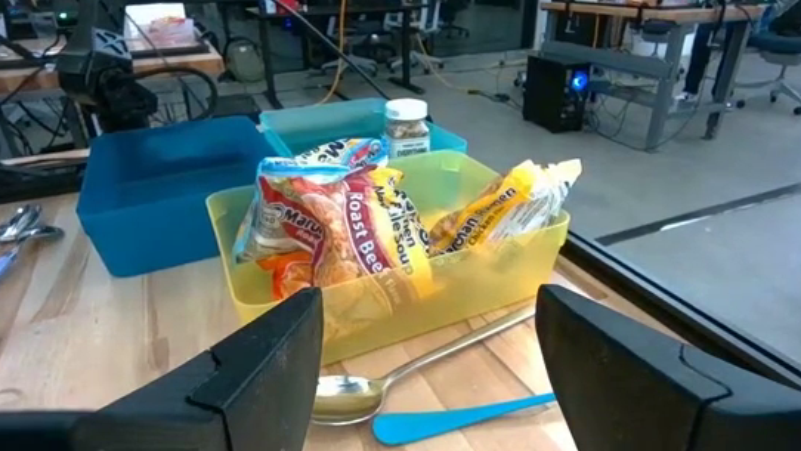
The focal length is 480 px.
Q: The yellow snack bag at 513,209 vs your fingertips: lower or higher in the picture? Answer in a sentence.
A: In the picture, the yellow snack bag at 513,209 appears higher than the fingertips.
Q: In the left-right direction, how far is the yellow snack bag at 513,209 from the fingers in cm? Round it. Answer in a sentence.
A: For the fingers to line up with the yellow snack bag at 513,209, the hand should shift 7 cm right.
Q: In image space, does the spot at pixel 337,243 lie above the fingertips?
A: Yes.
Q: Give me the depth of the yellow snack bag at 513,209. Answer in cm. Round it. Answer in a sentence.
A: The estimated depth of the yellow snack bag at 513,209 from the camera is 33 cm.
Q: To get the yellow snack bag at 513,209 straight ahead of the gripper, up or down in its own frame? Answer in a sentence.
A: For pointing at the yellow snack bag at 513,209, the required vertical shift in the gripper frame is down.
